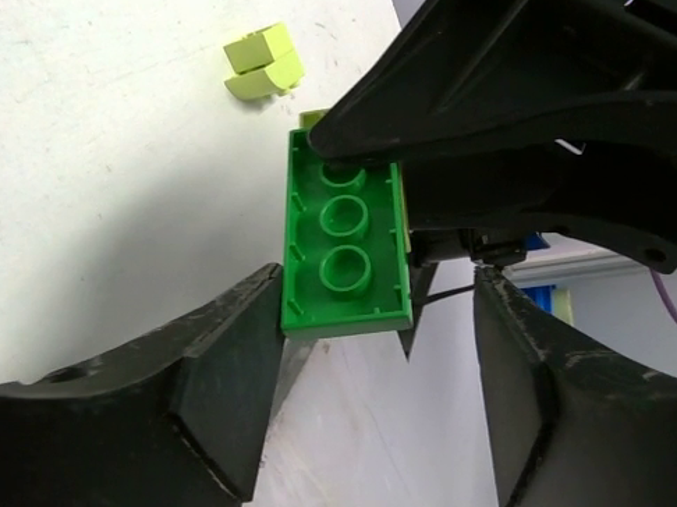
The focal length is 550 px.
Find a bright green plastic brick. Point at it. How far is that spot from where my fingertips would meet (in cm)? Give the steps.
Where the fingertips would meet: pixel (379, 277), depth ~ 14.9 cm
Bright green plastic brick: pixel (346, 287), depth ~ 13.9 cm
Ahead = object depth - fingertip depth = 13.9 - 14.9 = -1.0 cm
Right of the fingertips ~ -0.8 cm
Down from the fingertips ~ 0.2 cm
Straight-line distance = sqrt(ahead**2 + right**2 + down**2) = sqrt((-1.0)**2 + (-0.8)**2 + 0.2**2) = 1.3 cm
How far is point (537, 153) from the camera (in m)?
0.194
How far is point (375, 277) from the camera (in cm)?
14.0
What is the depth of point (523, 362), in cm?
8.1
